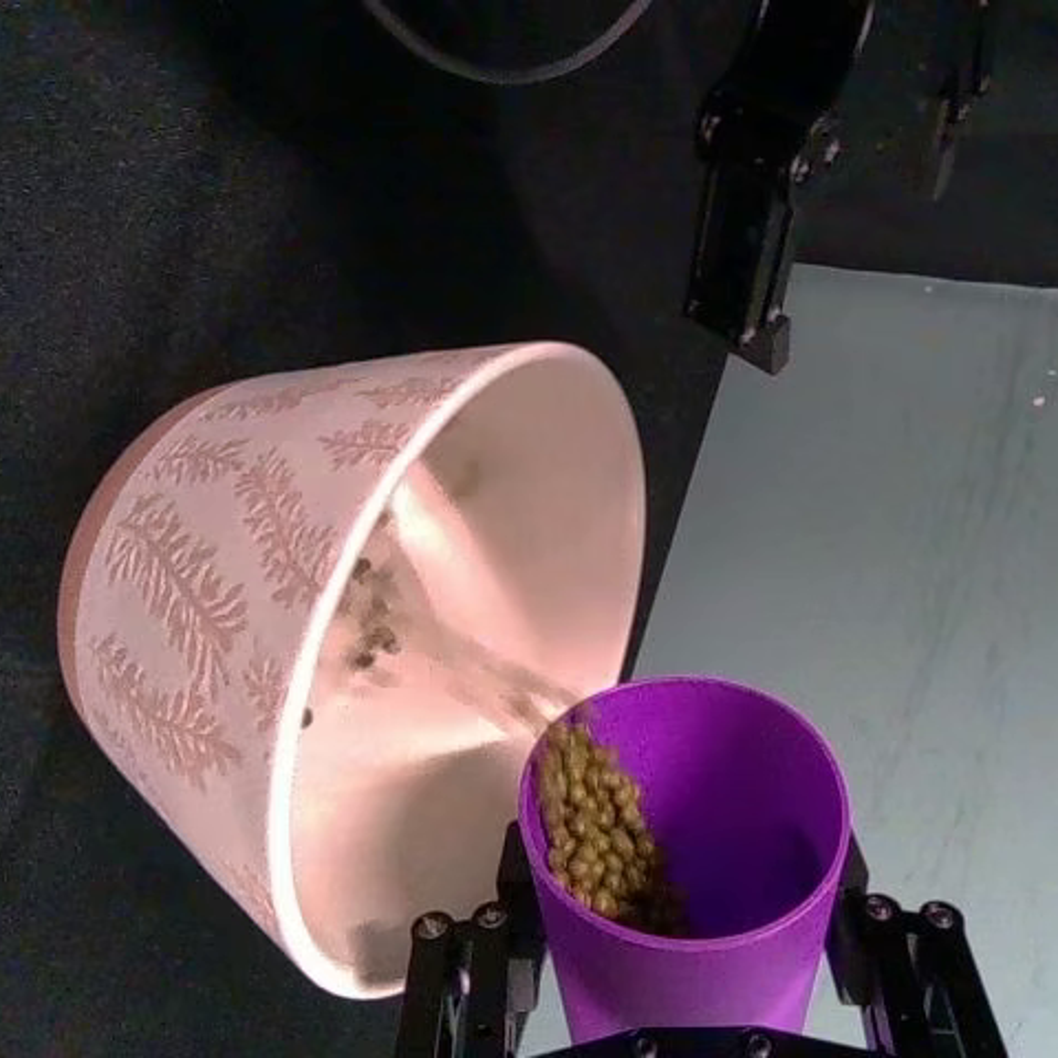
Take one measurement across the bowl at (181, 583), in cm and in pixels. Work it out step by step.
Actual span ~ 12.3 cm
Edges: (163, 820), (610, 373)
Apparent span = sqrt((610 - 163)**2 + (820 - 373)**2) = 632 px
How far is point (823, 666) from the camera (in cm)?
75.1
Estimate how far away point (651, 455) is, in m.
0.445
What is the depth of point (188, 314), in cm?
18.1
